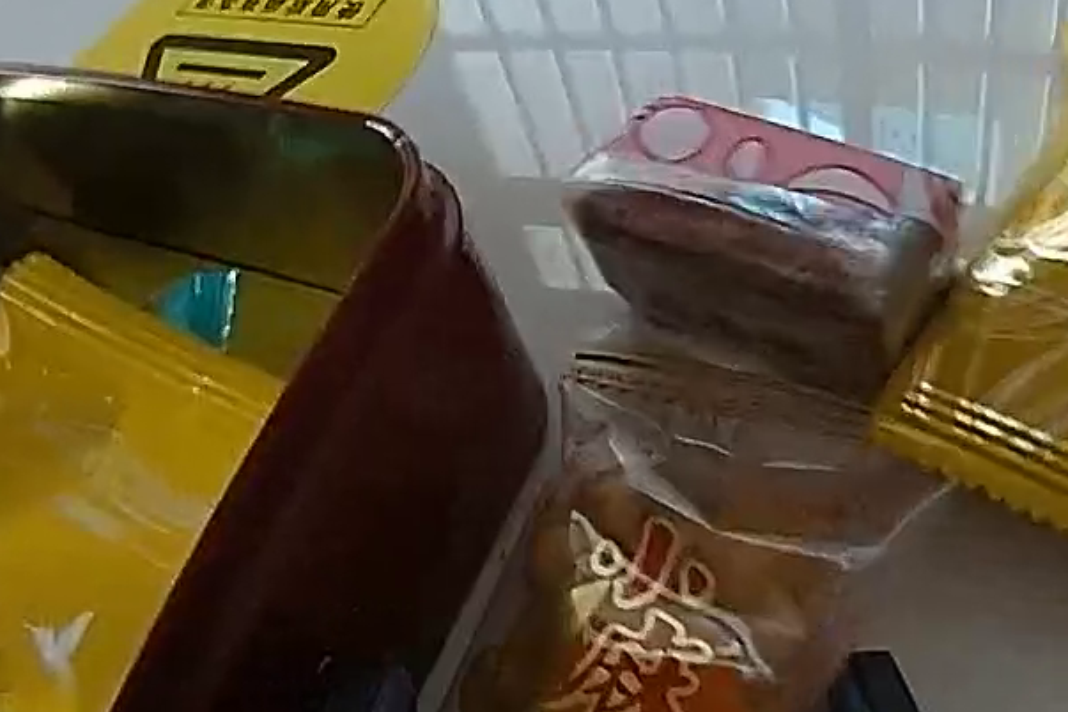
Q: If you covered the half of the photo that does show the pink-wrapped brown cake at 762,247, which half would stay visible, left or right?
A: left
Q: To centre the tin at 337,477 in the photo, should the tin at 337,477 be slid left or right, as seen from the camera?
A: right
